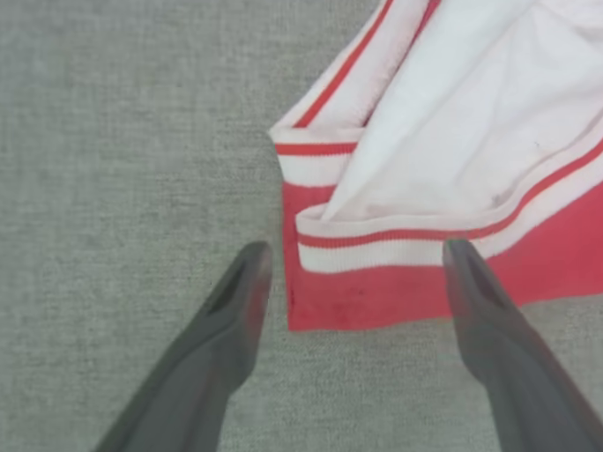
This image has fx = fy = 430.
distance from camera to point (198, 96)?
about 14.6 centimetres
the depth at point (137, 211)?
about 14.4 centimetres
Could you check if point (457, 76) is closer to the camera than 7 centimetres?
no
Range to point (474, 39)?
about 10.9 centimetres
how much further back is point (423, 274) compared to point (434, 50)
about 2.2 centimetres
